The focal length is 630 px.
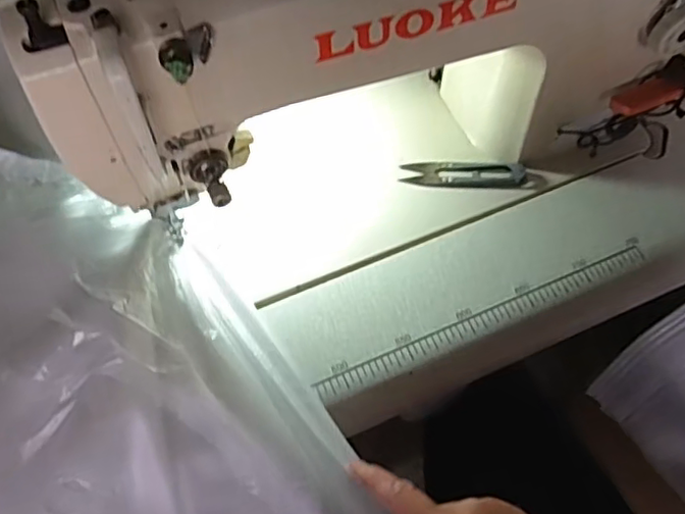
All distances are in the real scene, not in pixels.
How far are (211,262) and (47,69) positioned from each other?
0.21m

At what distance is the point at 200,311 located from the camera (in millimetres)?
461

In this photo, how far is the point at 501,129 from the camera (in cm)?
51.6

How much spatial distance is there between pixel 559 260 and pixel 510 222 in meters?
0.05

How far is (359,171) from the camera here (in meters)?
0.55

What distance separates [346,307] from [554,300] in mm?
159

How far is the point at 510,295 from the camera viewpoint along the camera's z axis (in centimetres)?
48.1

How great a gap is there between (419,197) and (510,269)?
95 millimetres

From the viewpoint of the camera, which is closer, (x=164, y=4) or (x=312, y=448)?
(x=164, y=4)

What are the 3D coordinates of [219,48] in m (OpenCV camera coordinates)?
(-0.064, -0.108, 0.327)

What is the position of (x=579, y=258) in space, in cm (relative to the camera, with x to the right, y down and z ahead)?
(18.7, 0.1, 49.7)

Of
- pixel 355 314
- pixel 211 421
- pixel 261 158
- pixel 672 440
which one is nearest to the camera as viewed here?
pixel 211 421

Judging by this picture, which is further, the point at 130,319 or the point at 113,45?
the point at 130,319

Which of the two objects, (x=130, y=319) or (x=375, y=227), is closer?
(x=130, y=319)

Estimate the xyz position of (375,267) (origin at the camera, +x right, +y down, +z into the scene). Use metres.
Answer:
(0.026, 0.008, 0.491)

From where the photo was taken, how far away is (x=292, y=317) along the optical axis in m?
0.47

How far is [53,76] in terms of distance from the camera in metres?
0.31

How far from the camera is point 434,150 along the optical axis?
1.805ft

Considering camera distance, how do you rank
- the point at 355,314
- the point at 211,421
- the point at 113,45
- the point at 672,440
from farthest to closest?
1. the point at 672,440
2. the point at 355,314
3. the point at 211,421
4. the point at 113,45

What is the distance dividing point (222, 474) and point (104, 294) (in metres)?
0.14

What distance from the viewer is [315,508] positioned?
38.8cm

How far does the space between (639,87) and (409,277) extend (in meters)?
0.24

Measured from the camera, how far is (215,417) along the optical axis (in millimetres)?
397
